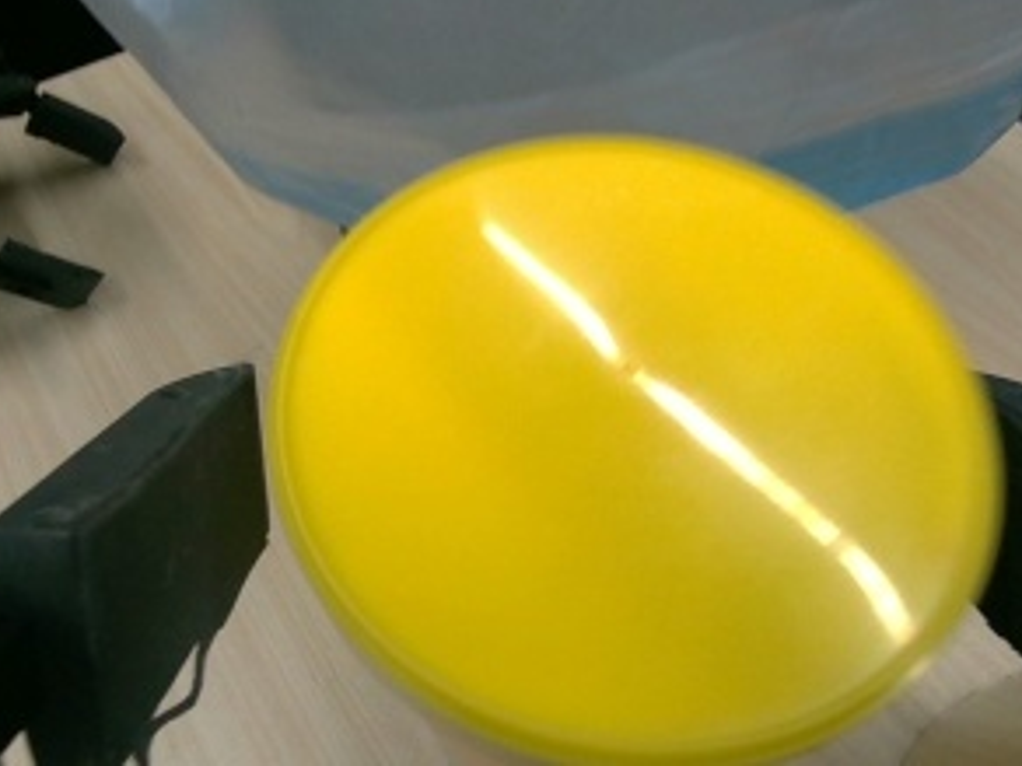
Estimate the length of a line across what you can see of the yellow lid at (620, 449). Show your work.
Actual size: about 6.4 cm
Opposite edges: (274, 449), (992, 449)
Size in the image = 992 - 274 = 718 px
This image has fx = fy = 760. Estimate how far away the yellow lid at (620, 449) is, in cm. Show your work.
Depth = focal length * actual size / size in the image = 760 * 6.4 / 718 = 6.8 cm
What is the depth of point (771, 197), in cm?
9.0
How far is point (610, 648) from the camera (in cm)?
6.2
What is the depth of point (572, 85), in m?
0.139
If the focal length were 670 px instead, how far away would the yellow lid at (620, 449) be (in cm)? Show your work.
Depth = focal length * actual size / size in the image = 670 * 6.4 / 718 = 6.0 cm
